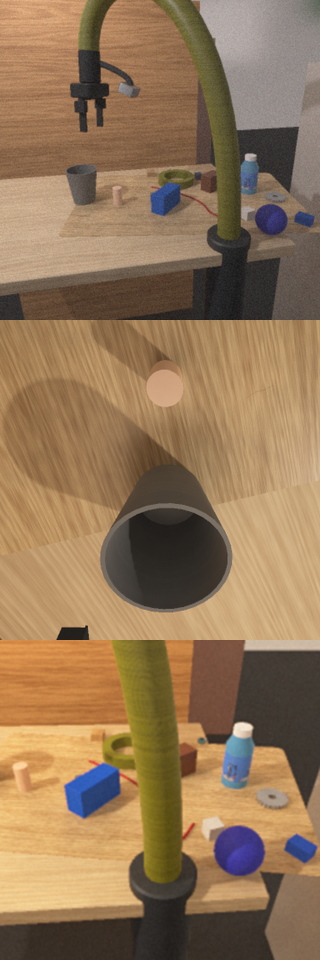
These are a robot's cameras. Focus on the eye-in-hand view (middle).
Give me the depth of the cylinder @ column 164, row 384. around 23.8 centimeters
How distant is the cup @ column 166, row 544 from the cylinder @ column 164, row 384? around 13.3 centimeters
Estimate the distance between the camera and the cup @ column 166, row 544. around 30.8 centimeters
What is the direct line distance between the point at column 266, row 501 and the point at column 99, row 348? around 18.3 centimeters
The point at column 222, row 374 or the point at column 72, row 498, farther from camera? the point at column 72, row 498
